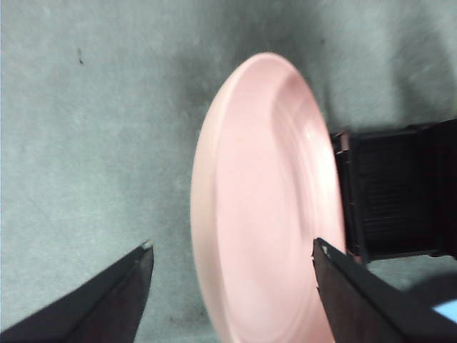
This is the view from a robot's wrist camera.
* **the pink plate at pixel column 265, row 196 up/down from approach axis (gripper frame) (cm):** 2.8 down
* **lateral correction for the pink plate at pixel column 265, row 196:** right
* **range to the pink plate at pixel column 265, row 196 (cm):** 23.6
